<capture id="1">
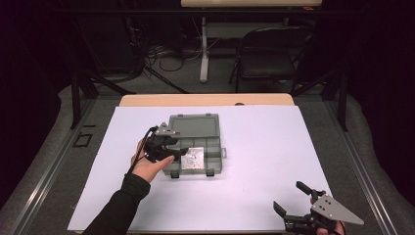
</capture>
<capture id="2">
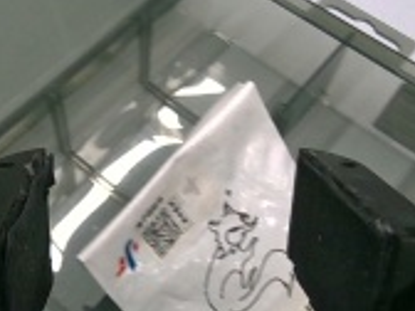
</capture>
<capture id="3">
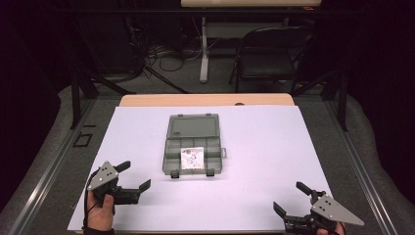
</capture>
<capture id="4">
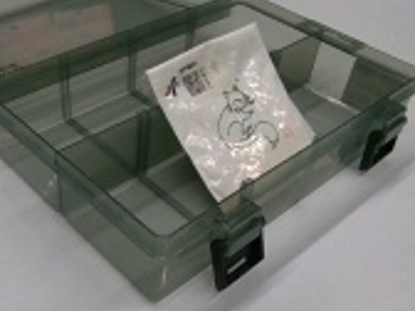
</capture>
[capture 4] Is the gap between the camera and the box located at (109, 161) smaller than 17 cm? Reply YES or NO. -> NO
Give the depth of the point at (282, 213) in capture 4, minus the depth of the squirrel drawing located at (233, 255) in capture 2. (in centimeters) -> 9.5 cm
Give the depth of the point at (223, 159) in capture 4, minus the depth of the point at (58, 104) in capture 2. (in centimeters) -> 6.8 cm
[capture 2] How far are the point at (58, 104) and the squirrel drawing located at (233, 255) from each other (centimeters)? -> 8.2 cm
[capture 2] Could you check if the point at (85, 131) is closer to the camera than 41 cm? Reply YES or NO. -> YES
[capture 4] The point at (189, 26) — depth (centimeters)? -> 33.9 cm
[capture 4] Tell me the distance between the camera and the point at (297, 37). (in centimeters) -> 34.9 cm
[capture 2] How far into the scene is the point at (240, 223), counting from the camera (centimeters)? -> 17.1 cm
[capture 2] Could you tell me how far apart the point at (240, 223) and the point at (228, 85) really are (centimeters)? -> 8.9 cm
